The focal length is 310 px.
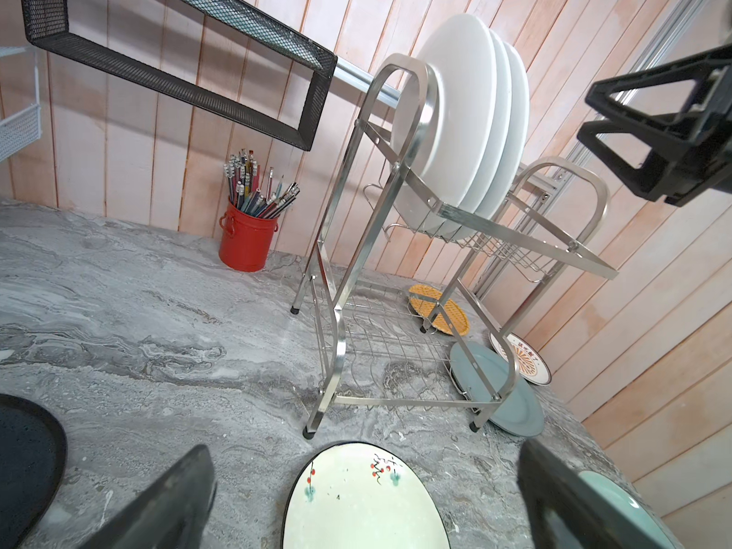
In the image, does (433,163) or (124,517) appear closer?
(124,517)

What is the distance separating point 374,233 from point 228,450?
288 millimetres

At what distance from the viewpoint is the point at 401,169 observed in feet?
0.994

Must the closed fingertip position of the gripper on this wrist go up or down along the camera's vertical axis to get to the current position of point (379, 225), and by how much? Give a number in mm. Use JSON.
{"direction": "up", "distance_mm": 102}

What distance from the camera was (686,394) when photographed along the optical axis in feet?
2.068

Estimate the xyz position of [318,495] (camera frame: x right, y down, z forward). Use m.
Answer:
(-0.054, 0.236, 0.345)

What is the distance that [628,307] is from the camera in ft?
2.415

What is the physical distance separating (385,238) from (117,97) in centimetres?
59.5

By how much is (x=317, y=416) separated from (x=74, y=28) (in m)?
0.612

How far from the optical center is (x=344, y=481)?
37.0 centimetres

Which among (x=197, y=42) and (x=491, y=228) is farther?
(x=197, y=42)

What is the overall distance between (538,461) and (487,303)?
103.7cm

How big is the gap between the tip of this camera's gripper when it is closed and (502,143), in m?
0.265

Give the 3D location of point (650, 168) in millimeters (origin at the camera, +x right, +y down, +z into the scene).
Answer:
(249, -86, 273)

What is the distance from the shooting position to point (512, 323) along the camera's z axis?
1.680ft

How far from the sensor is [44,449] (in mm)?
276

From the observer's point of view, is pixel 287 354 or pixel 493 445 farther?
pixel 493 445

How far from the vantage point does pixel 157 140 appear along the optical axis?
1.812 ft

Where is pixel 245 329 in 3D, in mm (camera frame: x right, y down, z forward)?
(-197, 85, 501)

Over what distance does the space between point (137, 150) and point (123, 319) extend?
301 mm

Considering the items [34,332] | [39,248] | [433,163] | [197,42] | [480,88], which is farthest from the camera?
[197,42]

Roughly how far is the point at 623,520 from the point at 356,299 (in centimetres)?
64.8

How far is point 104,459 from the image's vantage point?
0.299 meters

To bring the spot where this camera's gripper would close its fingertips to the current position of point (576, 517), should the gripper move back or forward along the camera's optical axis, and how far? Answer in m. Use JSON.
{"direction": "back", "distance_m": 0.024}

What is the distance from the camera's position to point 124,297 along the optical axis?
449 mm

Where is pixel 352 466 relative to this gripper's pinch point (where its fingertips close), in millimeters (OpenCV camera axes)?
(-17, 177, 295)

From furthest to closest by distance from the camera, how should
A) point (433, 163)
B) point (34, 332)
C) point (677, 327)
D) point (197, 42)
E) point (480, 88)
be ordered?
point (677, 327), point (197, 42), point (34, 332), point (433, 163), point (480, 88)
